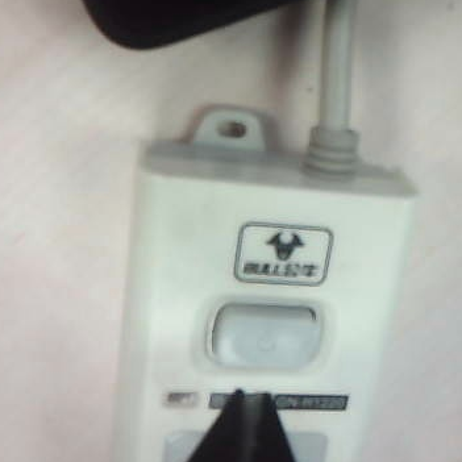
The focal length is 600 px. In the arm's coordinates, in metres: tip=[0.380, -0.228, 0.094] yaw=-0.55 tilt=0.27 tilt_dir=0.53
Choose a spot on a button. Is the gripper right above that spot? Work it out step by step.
Button: at (265, 331)
Going straight down, the gripper lands at: (247, 317)
Offset right in the picture ≈ 0.004 m
Offset up in the picture ≈ -0.003 m
Picture right, in the arm's axes = (cos(yaw), sin(yaw)) = (cos(-0.55), sin(-0.55)) = (0.853, -0.523)
Picture up, in the arm's axes = (-sin(yaw), cos(yaw)) = (0.523, 0.853)
Move = offset right × picture right + offset up × picture up = 0.004 × (0.853, -0.523) + (-0.003) × (0.523, 0.853) = (0.002, -0.005) m
Goal = tip + move = (0.380, -0.228) + (0.002, -0.005) = (0.382, -0.233) m
Length of the move = √(0.002² + (-0.005)²) = 0.005 m
Lined up (within 0.02 m)? 0.005 < 0.02, so yes
